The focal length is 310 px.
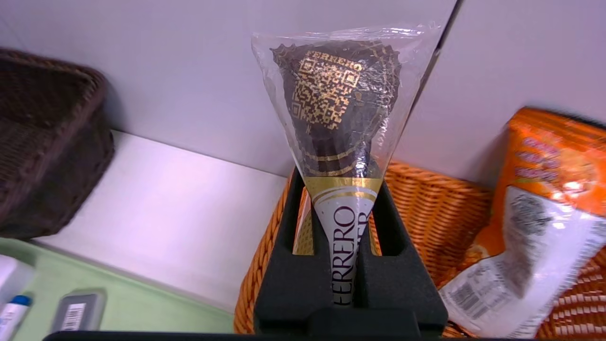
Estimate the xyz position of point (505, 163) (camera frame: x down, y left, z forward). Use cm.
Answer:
(-0.9, -15.5, 23.6)

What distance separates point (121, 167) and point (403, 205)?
341 mm

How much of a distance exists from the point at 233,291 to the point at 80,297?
0.469 ft

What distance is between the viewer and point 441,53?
207 mm

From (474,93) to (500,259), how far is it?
0.433 feet

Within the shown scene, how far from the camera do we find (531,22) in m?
0.18

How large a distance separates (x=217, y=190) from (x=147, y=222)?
0.275 feet

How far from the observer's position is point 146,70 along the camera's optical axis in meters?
0.31

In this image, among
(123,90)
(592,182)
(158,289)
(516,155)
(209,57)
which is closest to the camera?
(592,182)

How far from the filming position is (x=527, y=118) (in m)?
0.22

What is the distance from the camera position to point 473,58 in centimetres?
20.4

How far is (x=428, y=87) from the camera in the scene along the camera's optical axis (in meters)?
0.23

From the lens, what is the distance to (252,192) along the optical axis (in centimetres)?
37.3

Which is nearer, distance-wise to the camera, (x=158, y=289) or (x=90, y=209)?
(x=158, y=289)

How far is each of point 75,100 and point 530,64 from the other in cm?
43.3

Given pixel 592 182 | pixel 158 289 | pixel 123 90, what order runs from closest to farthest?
1. pixel 592 182
2. pixel 158 289
3. pixel 123 90

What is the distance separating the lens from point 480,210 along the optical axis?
289 mm

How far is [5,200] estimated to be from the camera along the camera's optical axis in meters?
0.24

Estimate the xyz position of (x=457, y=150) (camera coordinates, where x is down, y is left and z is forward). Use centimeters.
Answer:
(-2.1, -13.3, 26.8)

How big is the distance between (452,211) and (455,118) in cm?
10.3

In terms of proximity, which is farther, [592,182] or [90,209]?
[90,209]

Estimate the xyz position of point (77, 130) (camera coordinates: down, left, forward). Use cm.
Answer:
(-4.3, 21.9, 29.4)

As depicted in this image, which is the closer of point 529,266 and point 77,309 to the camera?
point 529,266
